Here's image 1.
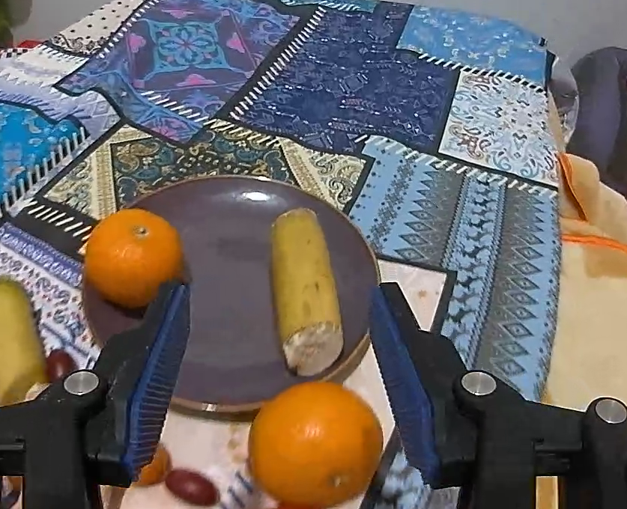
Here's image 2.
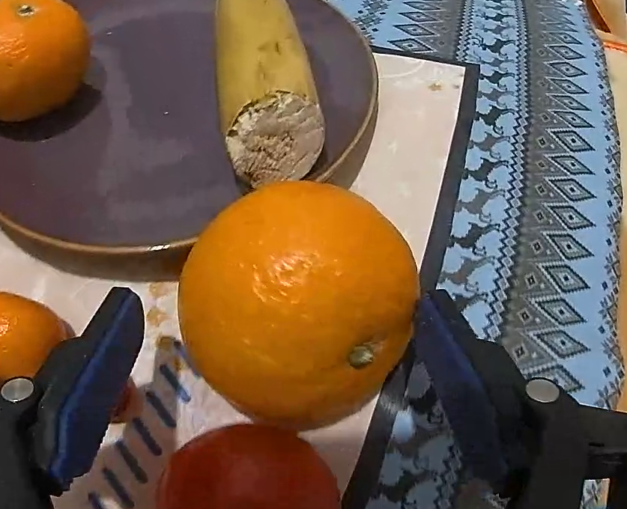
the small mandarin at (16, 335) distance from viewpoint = 117 millimetres
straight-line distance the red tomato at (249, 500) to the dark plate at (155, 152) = 134 millimetres
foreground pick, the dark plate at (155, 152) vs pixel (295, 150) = Pixel (295, 150)
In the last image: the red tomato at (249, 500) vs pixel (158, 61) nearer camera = The red tomato at (249, 500)
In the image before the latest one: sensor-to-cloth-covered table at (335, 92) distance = 471 millimetres
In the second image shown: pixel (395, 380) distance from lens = 146 millimetres
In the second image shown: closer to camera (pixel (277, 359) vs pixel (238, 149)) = Pixel (277, 359)
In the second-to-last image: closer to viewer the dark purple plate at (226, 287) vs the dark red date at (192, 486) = The dark red date
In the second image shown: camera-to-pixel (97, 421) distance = 81 millimetres
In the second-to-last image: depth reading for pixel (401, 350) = 94 millimetres
